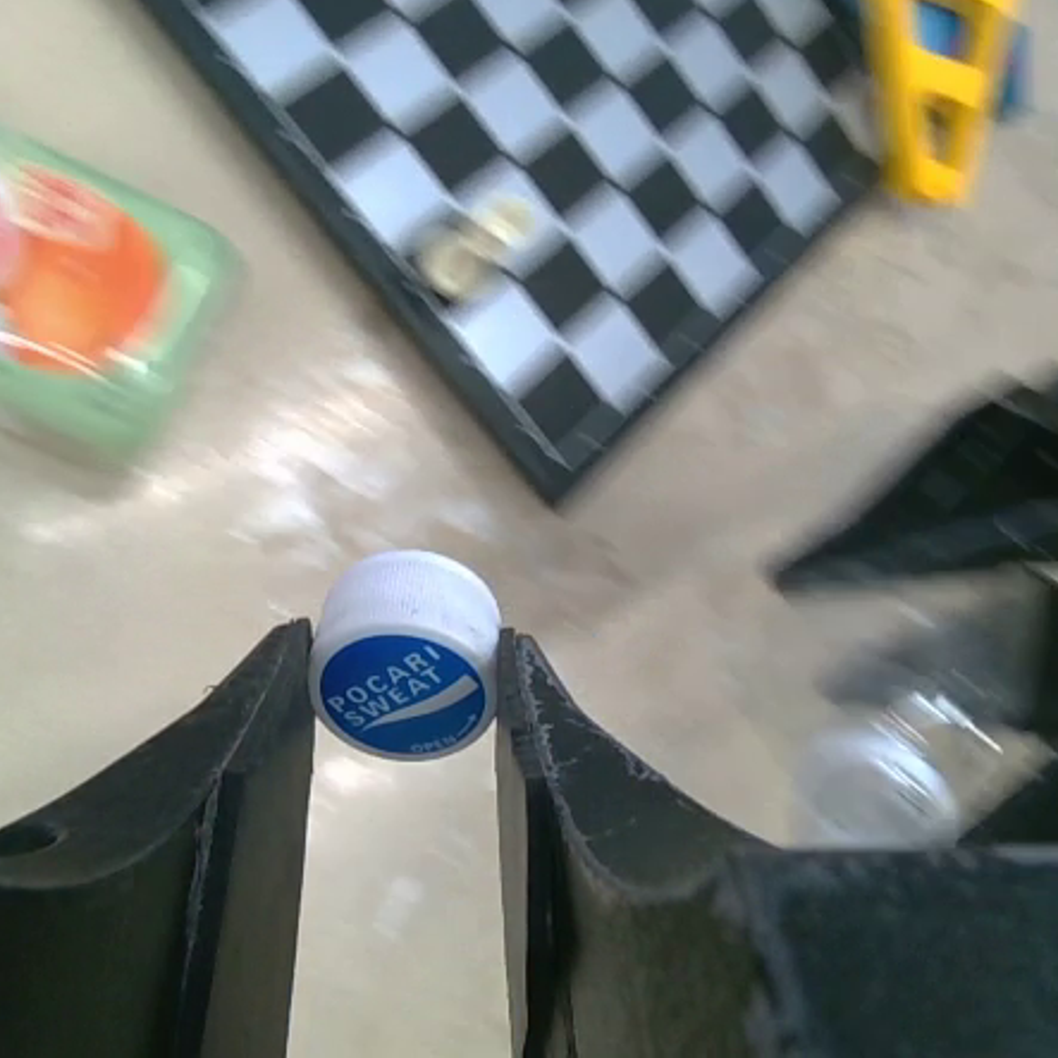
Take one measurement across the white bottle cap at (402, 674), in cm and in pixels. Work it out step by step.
Physical span: about 3.1 cm
Endpoints: (398, 758), (410, 553)
Span in pixels = sqrt((410 - 398)^2 + (758 - 553)^2) = 205 px
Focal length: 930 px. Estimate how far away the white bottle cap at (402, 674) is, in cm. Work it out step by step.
Distance from the camera = focal length * physical span / span in pixels = 930 * 3.1 / 205 = 14.1 cm
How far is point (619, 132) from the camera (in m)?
0.415
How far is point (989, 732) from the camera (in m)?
0.213
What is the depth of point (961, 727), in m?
0.208
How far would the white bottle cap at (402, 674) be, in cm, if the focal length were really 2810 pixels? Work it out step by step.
Distance from the camera = focal length * physical span / span in pixels = 2810 * 3.1 / 205 = 42.5 cm
